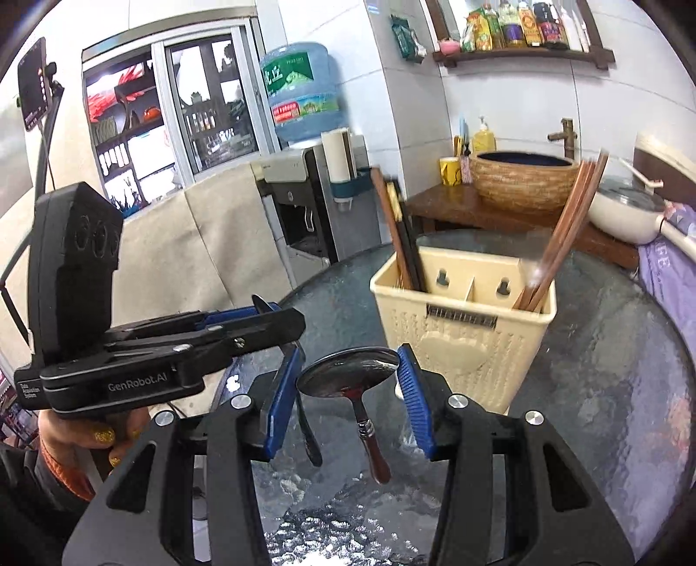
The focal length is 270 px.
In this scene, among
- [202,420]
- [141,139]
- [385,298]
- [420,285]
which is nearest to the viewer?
[202,420]

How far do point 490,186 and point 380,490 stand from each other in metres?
0.768

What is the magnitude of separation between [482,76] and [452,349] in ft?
3.798

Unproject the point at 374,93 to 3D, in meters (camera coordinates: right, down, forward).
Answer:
(0.095, -0.660, 0.774)

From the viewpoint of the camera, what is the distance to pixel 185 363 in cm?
8.3

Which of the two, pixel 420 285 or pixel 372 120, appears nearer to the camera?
pixel 420 285

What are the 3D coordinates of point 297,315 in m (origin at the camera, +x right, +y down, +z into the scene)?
(-0.027, 0.018, 0.143)

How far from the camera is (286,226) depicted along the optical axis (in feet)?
3.681

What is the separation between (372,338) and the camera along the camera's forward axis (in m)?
0.385

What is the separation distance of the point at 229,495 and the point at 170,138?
1.146 meters

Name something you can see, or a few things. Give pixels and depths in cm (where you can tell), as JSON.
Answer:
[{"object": "round glass table", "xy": [609, 392]}, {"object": "shiny spoon", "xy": [348, 376], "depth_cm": 12.3}, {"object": "cream plastic utensil caddy", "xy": [461, 348], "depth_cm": 19.3}]

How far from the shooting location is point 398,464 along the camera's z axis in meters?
0.218

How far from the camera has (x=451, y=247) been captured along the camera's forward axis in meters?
0.562

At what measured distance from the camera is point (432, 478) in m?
0.196

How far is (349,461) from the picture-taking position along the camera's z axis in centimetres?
23.2

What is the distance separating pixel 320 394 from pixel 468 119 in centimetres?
123.3

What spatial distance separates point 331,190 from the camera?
0.875m

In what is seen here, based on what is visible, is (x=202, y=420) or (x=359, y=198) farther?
(x=359, y=198)
